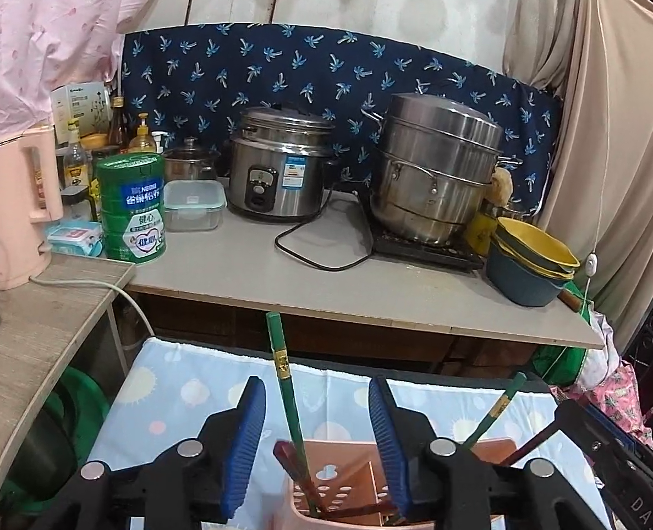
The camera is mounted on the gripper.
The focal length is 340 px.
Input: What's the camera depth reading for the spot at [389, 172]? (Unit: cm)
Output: 71.9 centimetres.
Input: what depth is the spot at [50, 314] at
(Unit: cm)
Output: 35.6 centimetres.
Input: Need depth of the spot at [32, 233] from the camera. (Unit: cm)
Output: 39.2 centimetres.
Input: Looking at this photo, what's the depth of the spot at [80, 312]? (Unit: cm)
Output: 37.7 centimetres.
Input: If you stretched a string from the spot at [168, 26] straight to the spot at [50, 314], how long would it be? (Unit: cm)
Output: 100.8 centimetres.
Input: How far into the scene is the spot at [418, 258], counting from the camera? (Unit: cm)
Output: 74.5 centimetres.
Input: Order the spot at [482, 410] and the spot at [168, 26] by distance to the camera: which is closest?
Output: The spot at [482, 410].
